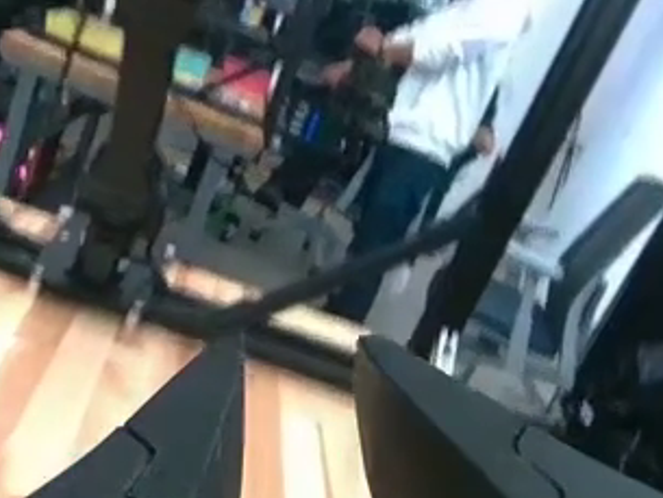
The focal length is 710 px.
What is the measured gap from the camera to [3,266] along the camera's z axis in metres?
0.70

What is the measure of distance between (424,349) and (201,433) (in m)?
0.72

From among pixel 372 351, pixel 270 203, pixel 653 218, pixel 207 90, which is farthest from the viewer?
pixel 270 203

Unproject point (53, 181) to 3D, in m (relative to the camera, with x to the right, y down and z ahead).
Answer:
(-1.096, -0.266, 2.656)

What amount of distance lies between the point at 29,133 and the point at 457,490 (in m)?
2.15

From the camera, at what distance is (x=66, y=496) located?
0.06 meters

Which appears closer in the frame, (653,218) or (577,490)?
(577,490)

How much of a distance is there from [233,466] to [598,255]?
7.978 feet

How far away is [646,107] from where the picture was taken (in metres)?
4.36

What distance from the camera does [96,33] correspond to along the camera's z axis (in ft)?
6.77

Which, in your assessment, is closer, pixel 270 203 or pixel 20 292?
pixel 20 292

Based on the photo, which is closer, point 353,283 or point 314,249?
point 353,283

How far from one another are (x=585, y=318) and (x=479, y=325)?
0.36m

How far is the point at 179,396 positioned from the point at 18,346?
0.58 metres

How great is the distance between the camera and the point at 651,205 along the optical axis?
2.33 metres

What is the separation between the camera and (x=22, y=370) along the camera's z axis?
56.9 cm

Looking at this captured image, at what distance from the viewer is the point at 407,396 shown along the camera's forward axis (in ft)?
0.28

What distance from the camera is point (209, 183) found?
7.472 ft

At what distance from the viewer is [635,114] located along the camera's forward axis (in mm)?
4431

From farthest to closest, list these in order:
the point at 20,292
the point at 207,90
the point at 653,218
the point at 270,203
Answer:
the point at 270,203, the point at 653,218, the point at 207,90, the point at 20,292

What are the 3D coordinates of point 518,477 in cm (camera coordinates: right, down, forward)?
(1.7, 2.1, 6.6)

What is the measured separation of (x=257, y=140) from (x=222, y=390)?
1.90 m

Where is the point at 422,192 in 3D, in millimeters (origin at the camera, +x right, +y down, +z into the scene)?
(267, -171, 2186)
